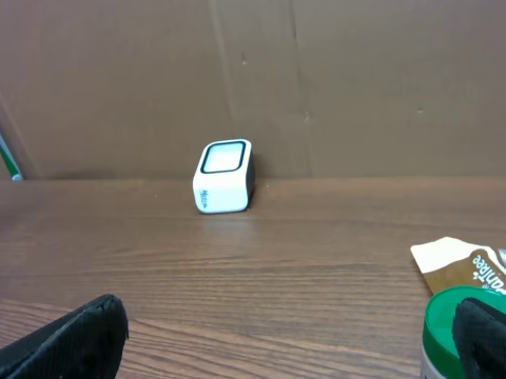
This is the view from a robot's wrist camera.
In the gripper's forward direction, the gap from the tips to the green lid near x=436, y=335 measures 76 millimetres.
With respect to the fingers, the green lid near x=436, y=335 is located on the right.
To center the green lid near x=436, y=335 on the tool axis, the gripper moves 86 millimetres right and 92 millimetres down.
